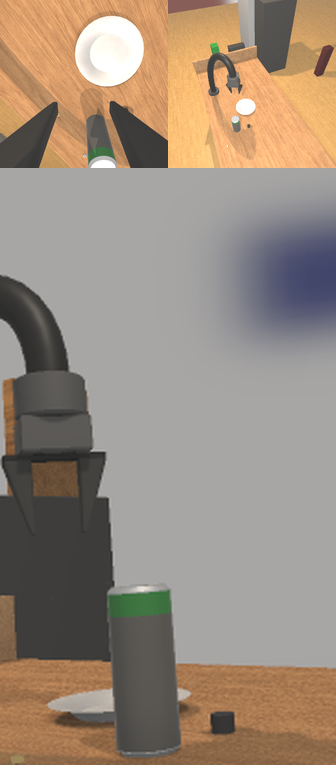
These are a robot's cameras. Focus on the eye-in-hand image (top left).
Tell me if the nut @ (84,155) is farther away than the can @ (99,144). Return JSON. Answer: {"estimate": true}
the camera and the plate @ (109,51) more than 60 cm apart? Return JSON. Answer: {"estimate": false}
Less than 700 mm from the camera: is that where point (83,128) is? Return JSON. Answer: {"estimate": true}
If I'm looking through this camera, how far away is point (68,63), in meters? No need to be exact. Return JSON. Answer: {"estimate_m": 0.29}
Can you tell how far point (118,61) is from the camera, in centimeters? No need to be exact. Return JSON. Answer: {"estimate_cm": 28}
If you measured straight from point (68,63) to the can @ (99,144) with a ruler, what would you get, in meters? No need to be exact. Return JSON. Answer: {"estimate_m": 0.18}
